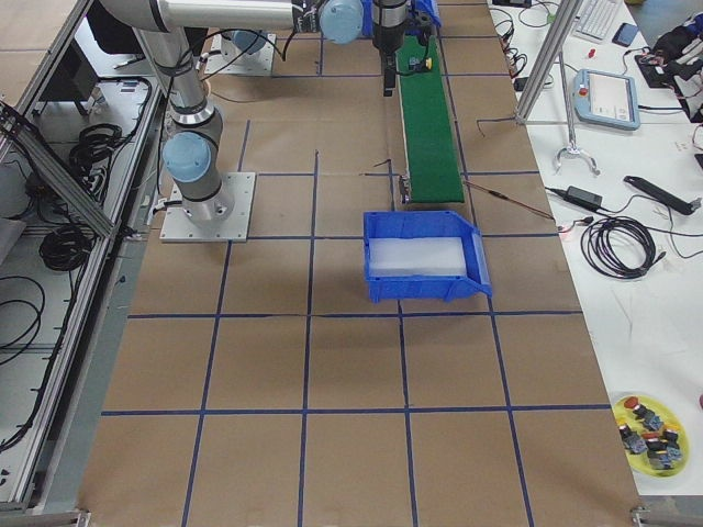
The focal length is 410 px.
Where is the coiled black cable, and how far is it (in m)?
(638, 261), 1.213 m
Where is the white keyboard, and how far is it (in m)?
(595, 23), 1.770 m
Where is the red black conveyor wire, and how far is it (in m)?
(498, 194), 1.254 m
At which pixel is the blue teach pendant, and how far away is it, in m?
(604, 99), 1.528 m
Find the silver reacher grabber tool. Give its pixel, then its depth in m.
(573, 149), 1.433 m
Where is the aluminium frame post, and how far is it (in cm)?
(560, 24), 110.6 cm
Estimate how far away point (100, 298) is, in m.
1.967
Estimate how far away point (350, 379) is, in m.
0.982
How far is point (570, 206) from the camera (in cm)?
131.7
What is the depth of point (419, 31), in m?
0.890
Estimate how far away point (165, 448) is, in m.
0.910
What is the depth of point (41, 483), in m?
1.592
